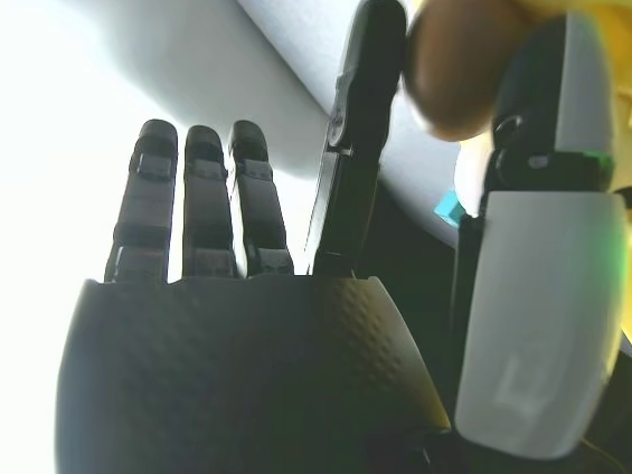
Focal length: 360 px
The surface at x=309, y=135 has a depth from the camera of 18.6 in.
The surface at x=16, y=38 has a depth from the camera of 10.6 in.
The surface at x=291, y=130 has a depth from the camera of 17.7 in.
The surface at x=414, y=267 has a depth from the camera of 29.5 in.
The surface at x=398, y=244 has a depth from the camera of 29.7 in.
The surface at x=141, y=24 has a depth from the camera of 11.9 in.
